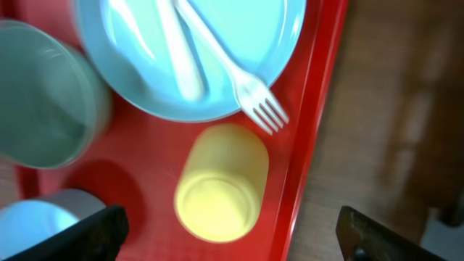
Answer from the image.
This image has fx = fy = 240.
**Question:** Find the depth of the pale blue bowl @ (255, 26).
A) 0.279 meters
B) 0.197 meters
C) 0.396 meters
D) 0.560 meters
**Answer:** B

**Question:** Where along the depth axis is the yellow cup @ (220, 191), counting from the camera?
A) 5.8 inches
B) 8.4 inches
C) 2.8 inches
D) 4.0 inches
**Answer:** A

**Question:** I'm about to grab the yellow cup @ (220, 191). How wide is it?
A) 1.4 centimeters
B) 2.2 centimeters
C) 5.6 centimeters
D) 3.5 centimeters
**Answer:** C

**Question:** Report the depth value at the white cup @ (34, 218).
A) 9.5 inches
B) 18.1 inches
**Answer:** A

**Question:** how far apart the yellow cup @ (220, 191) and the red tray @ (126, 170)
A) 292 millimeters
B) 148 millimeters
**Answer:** B

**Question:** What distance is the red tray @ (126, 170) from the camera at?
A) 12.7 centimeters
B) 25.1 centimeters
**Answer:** B

